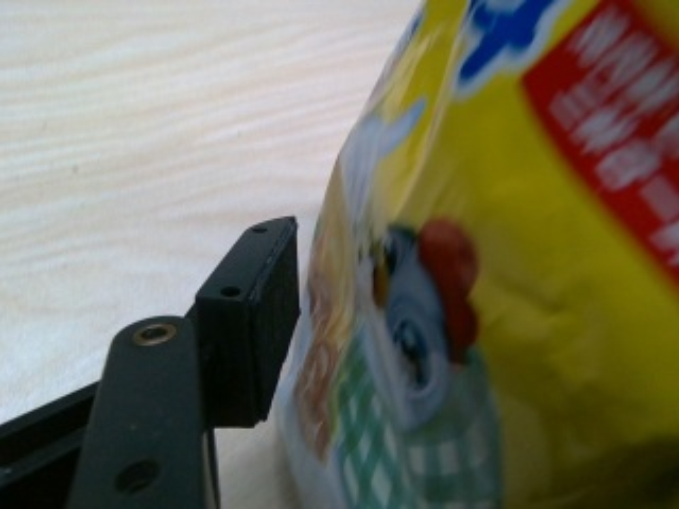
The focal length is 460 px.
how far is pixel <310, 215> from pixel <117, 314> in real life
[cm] Roughly 7.8 cm.
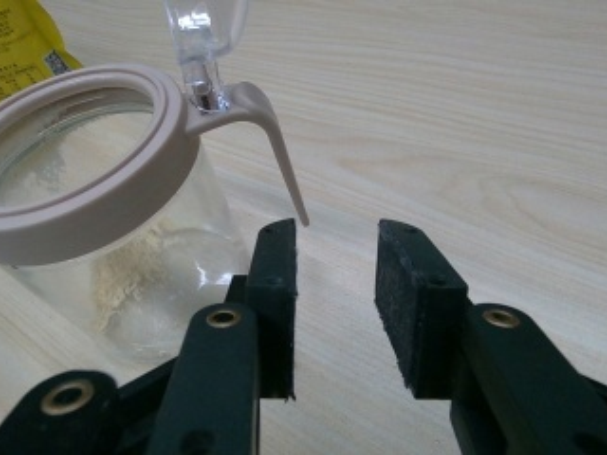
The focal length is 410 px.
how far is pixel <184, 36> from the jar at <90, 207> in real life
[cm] Roughly 5.5 cm.
